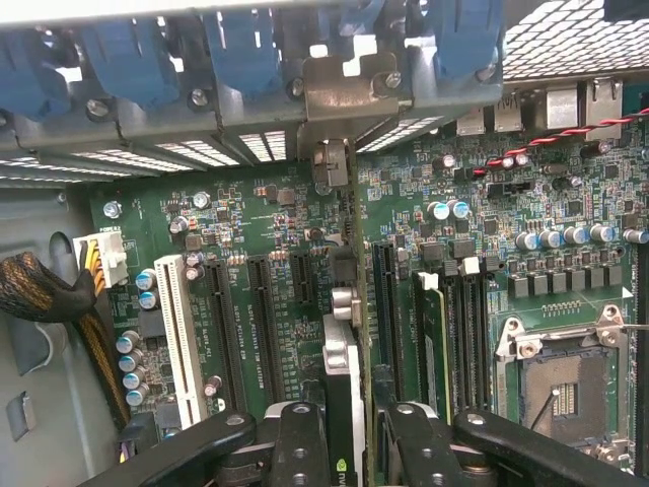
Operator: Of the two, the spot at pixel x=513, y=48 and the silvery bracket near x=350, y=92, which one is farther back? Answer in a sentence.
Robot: Between the spot at pixel x=513, y=48 and the silvery bracket near x=350, y=92, the more distant from the lens is the spot at pixel x=513, y=48.
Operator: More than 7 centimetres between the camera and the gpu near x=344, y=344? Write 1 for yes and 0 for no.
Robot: 1
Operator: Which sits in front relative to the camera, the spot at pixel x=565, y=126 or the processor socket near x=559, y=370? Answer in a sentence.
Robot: Of the spot at pixel x=565, y=126 and the processor socket near x=559, y=370, nearest the camera position is the spot at pixel x=565, y=126.
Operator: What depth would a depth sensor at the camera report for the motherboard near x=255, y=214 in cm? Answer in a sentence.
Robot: The picture puts the motherboard near x=255, y=214 at a depth of 19.4 centimetres.
